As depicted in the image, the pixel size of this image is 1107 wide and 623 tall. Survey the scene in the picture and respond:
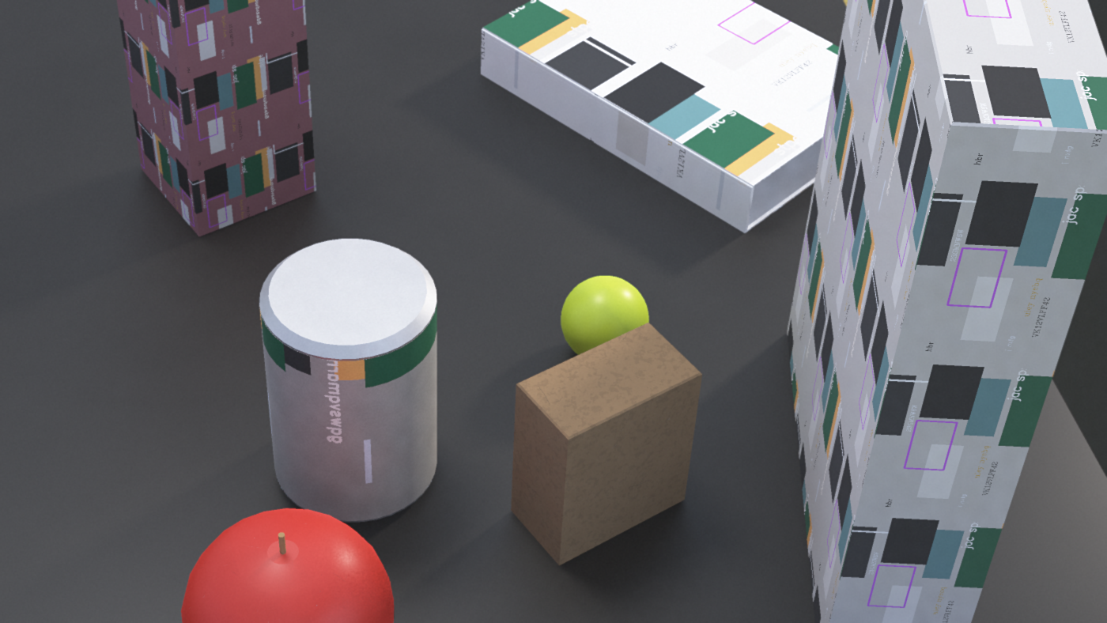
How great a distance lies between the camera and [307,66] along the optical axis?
0.912 meters

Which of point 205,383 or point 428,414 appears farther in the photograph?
point 205,383

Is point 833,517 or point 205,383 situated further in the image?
point 205,383

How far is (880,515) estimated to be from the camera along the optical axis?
0.689 meters

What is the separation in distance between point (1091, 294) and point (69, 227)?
911 mm

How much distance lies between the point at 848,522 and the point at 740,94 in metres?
0.355

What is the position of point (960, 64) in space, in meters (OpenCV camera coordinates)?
(0.132, -0.080, 0.584)

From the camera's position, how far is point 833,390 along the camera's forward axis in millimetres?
756

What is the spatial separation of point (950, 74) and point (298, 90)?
1.402 ft

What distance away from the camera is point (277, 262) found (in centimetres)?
92.6

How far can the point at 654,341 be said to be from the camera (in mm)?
776

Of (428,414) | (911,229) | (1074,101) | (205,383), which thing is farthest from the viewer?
(205,383)

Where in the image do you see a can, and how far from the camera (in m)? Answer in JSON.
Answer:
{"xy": [351, 377], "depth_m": 0.734}

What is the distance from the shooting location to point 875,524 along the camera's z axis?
692 millimetres

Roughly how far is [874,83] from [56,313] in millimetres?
429

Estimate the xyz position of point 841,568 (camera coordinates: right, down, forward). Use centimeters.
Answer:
(11.5, 10.2, 71.3)

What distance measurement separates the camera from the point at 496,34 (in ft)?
3.371

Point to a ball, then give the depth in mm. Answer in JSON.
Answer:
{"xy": [601, 312], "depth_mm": 853}

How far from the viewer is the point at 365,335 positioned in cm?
73.2
